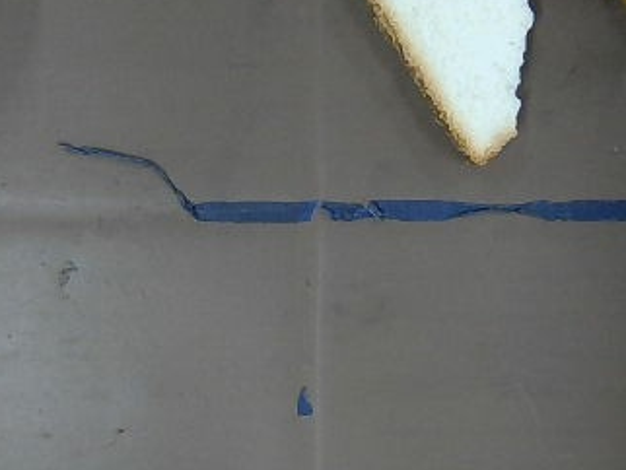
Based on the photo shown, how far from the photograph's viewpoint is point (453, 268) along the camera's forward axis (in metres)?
0.443

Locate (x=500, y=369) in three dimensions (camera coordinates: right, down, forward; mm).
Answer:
(93, 67, 448)

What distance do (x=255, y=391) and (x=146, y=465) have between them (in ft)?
0.219

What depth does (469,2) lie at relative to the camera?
414mm

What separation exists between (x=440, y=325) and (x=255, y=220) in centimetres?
10.4

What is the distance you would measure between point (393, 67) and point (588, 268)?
0.136 meters

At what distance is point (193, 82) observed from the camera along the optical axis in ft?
1.410

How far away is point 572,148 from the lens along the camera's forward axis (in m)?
0.439

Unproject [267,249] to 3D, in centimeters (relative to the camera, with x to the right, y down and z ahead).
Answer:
(-2.2, 0.7, 43.9)

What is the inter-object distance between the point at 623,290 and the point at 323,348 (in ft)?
0.490

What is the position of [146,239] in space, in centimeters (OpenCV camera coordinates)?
(-8.0, 0.2, 43.6)

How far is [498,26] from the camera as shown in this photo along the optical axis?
41.6 cm

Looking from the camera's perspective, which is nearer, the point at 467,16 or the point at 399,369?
the point at 467,16

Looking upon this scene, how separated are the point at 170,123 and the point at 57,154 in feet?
0.183

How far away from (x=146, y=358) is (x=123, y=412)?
0.030 metres

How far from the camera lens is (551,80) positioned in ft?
1.428

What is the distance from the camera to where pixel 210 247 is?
0.437 metres

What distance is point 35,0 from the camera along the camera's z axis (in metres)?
0.423

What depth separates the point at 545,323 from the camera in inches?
17.59
